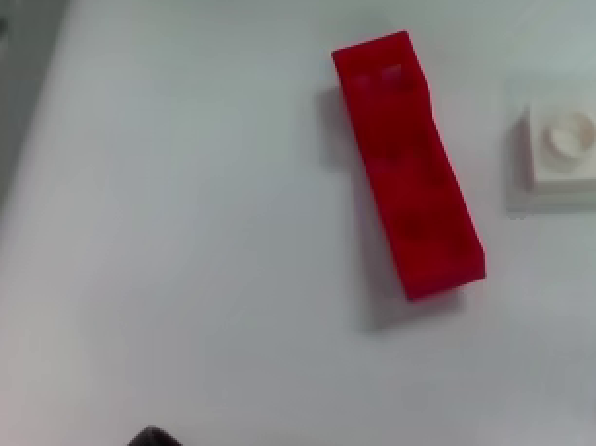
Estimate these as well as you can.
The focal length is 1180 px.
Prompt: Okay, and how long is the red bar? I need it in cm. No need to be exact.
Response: about 5 cm

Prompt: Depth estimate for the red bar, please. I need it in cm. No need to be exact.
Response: about 22 cm

